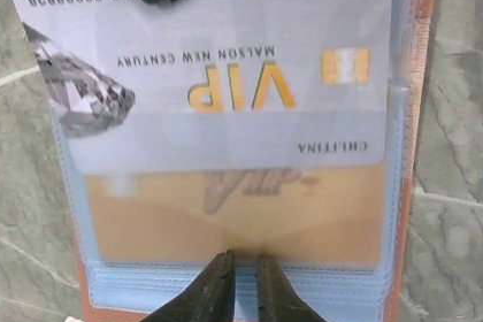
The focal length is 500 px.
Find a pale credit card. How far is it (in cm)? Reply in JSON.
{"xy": [262, 51], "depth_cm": 12.5}
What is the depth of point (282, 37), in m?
0.124
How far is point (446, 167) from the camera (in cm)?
14.0
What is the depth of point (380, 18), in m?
0.121
